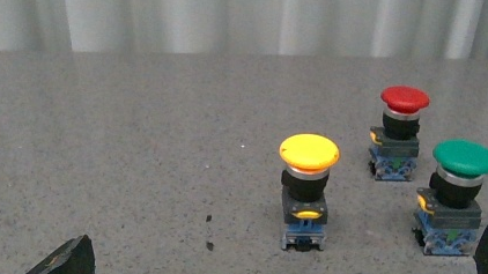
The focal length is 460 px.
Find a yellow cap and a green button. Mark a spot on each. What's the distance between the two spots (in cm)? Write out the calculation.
Yellow cap: at (305, 152), depth ≈ 29.5 cm
Green button: at (461, 157), depth ≈ 29.5 cm
Difference across the image ≈ 10.1 cm
Depth difference = 29.5 - 29.5 = 0.0 cm
Distance = sqrt(difference across the image^2 + depth difference^2) = sqrt(10.1^2 + 0.0^2) = 10.1 cm
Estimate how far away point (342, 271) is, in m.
0.309
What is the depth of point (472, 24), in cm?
68.6
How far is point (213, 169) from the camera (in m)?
0.418
